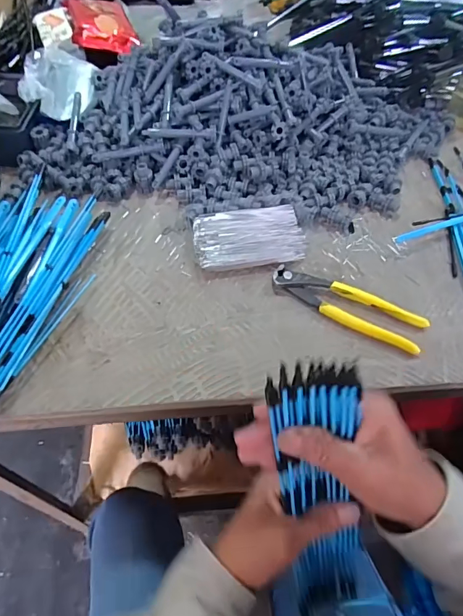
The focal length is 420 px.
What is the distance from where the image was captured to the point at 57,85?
0.582 meters

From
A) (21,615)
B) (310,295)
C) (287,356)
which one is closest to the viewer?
(287,356)

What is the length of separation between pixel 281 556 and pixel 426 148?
566mm

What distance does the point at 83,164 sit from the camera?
569mm

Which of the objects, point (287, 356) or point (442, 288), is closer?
point (287, 356)

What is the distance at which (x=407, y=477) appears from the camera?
0.255m

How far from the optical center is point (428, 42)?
0.647 metres

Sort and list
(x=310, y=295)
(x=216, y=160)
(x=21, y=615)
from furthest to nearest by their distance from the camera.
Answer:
(x=21, y=615), (x=216, y=160), (x=310, y=295)

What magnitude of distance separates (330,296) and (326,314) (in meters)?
0.027

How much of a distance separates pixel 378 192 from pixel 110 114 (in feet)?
1.219

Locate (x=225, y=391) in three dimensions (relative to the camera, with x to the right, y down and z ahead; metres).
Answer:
(-0.006, 0.080, 0.398)

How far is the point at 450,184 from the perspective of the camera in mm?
563

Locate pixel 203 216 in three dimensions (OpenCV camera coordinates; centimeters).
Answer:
(-3.5, -11.2, 51.4)

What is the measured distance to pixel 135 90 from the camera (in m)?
0.584

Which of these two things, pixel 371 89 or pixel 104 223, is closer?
pixel 104 223

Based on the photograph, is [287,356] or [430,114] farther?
[430,114]

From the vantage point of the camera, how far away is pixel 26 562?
948 mm

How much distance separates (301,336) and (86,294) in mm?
238

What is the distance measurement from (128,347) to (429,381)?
0.299 metres

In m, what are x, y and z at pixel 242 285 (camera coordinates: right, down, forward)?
(0.013, -0.026, 0.473)

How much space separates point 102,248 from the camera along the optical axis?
1.656ft

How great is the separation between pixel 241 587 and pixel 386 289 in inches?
12.88

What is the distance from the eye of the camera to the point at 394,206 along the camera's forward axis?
53.0cm
